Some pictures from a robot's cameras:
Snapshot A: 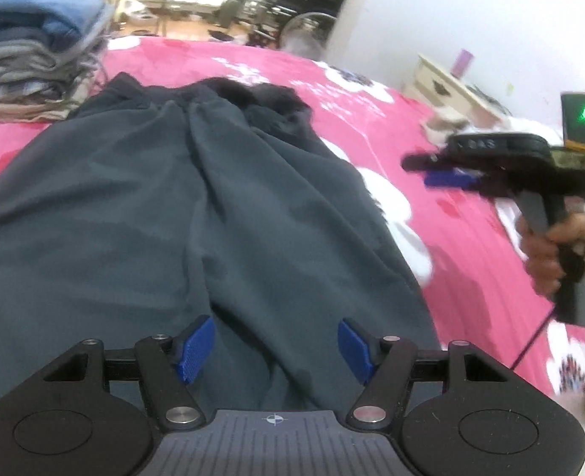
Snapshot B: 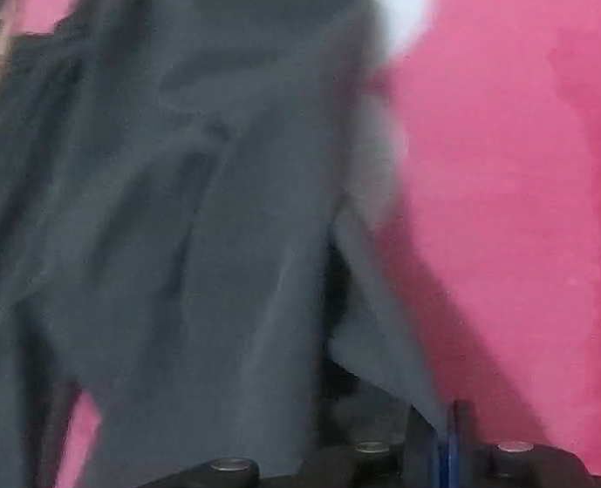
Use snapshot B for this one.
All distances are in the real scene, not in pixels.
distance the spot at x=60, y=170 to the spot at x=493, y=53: 11 inches.
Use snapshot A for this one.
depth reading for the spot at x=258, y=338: 8 inches.
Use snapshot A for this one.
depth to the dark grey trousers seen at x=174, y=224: 10 inches.
